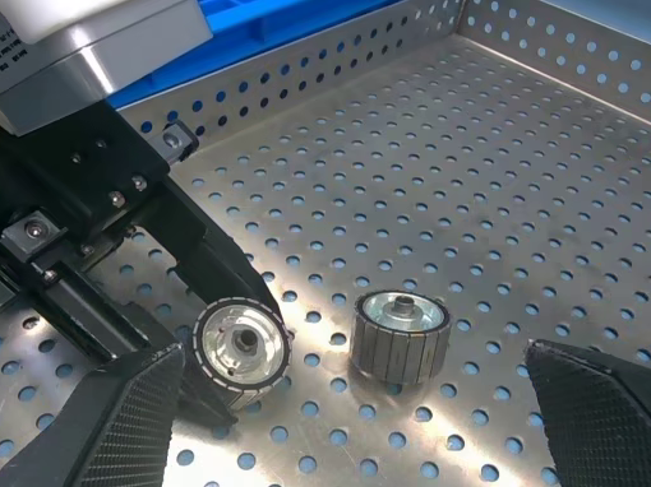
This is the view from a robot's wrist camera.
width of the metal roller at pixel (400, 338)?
1.4 in
